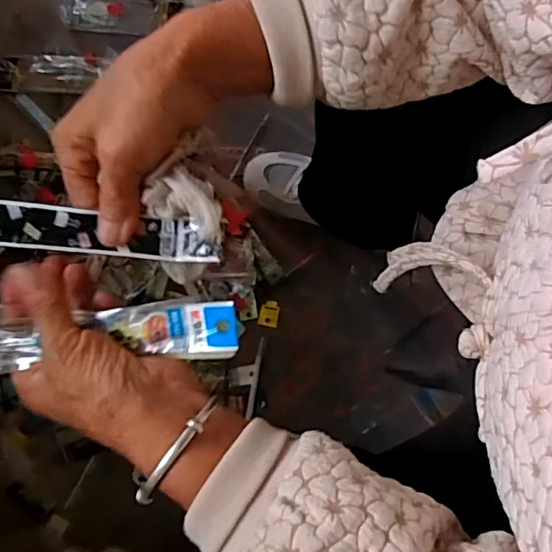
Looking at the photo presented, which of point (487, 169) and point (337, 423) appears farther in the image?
point (337, 423)

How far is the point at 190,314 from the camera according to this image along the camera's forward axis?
0.28m

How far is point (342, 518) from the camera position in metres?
0.23

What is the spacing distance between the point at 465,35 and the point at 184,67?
5.80 inches

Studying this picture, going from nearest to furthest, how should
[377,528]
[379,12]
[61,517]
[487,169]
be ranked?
1. [487,169]
2. [377,528]
3. [379,12]
4. [61,517]

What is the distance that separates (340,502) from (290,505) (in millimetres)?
23

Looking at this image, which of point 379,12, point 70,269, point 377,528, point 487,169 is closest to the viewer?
point 487,169

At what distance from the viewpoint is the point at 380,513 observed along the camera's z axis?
0.24 m

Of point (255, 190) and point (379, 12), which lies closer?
point (379, 12)

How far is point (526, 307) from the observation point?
223 mm

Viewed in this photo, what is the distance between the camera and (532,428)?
20.8 cm

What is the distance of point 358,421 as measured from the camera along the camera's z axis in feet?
2.40

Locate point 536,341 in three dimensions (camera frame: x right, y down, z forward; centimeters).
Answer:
(10.5, 2.6, 20.7)

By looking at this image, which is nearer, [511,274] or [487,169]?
[487,169]

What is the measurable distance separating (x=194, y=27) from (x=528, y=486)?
0.859 ft

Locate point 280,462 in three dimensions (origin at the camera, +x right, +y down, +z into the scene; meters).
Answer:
(0.002, 0.092, 0.262)

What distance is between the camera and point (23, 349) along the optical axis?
30.0 cm

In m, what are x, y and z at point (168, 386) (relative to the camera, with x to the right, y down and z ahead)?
(-0.055, 0.057, 0.276)

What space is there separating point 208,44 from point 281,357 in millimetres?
541

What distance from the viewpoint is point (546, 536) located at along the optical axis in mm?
192

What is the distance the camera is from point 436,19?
0.862 feet

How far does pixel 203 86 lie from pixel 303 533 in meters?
0.23

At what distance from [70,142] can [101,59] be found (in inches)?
25.12
